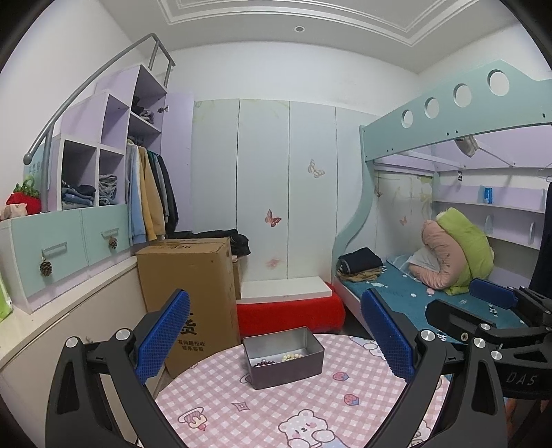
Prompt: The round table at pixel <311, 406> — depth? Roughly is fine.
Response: Around 0.3 metres.

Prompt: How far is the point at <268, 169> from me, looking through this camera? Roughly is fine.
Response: Around 1.6 metres.

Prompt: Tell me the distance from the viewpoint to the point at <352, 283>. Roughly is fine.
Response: Around 1.5 metres.

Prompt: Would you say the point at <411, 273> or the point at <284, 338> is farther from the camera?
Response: The point at <411, 273>.

